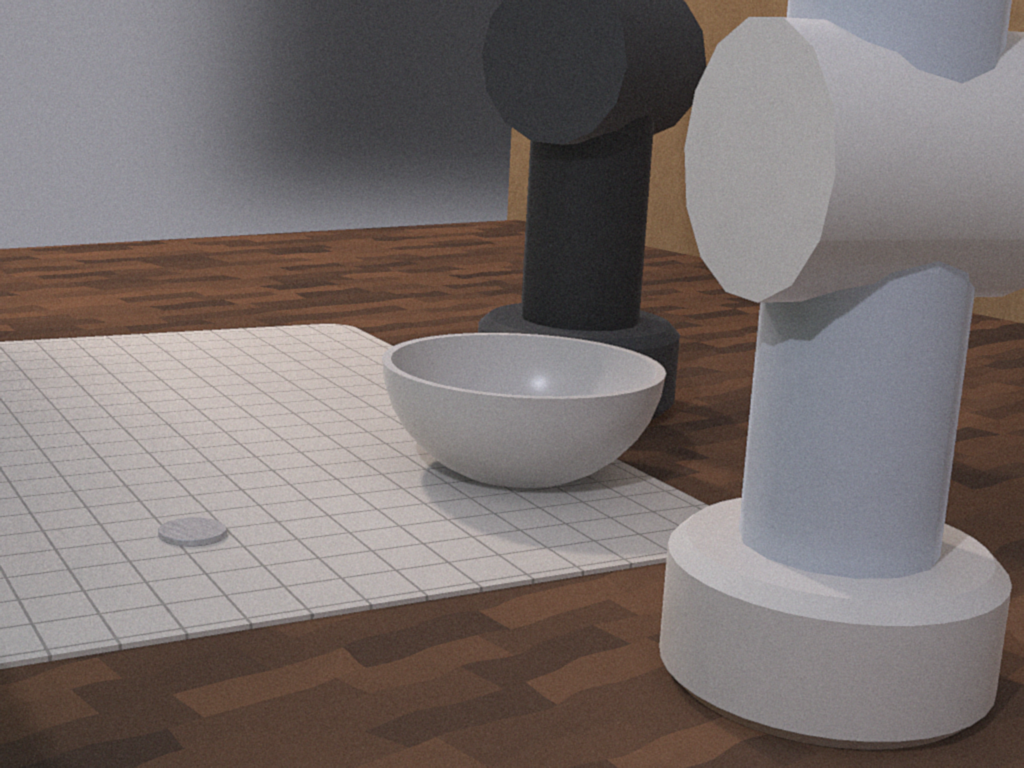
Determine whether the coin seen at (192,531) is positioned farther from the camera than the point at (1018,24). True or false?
False.
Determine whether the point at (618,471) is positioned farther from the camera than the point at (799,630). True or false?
True.
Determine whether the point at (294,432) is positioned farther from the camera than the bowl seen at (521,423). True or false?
True.
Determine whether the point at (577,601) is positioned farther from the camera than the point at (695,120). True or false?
True.
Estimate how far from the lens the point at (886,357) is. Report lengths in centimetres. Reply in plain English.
The point at (886,357) has a depth from the camera of 31.2 cm.
